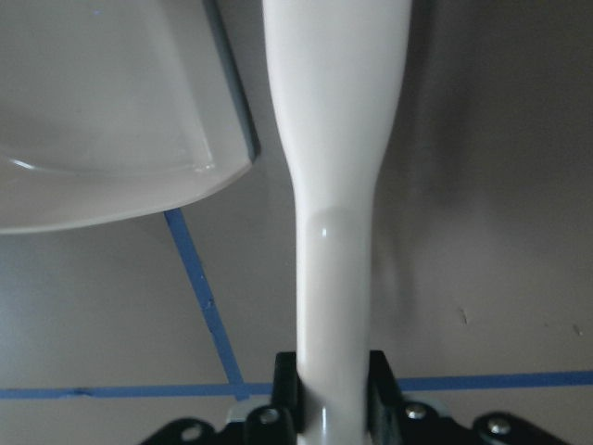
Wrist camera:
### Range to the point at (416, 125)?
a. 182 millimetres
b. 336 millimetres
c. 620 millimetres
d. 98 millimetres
a

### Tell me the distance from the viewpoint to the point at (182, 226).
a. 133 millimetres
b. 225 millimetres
b

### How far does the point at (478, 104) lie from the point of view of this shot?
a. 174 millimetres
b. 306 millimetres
a

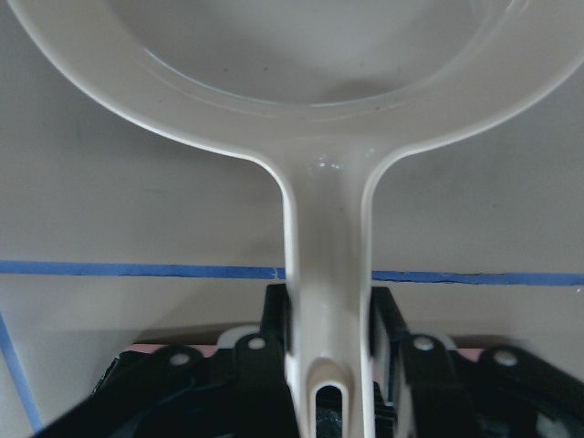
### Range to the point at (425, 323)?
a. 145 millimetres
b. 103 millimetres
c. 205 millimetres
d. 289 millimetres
d

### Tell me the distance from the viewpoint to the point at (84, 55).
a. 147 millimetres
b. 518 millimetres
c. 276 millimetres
a

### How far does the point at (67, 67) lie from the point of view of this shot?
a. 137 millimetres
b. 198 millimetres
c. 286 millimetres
a

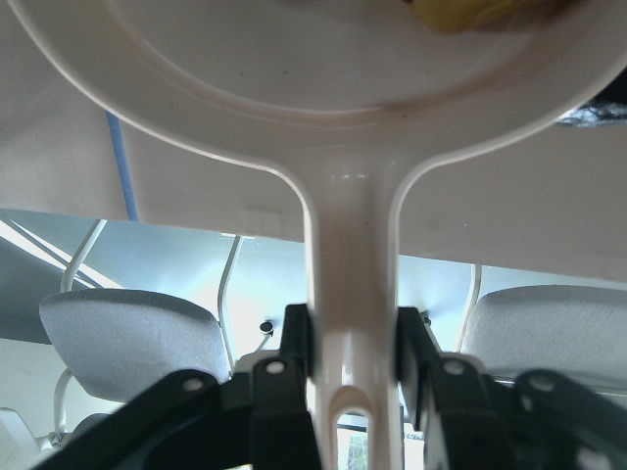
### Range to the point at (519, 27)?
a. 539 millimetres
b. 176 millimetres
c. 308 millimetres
b

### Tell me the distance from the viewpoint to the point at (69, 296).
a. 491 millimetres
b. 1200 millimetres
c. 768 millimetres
b

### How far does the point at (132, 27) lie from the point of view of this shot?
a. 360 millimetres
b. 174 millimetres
b

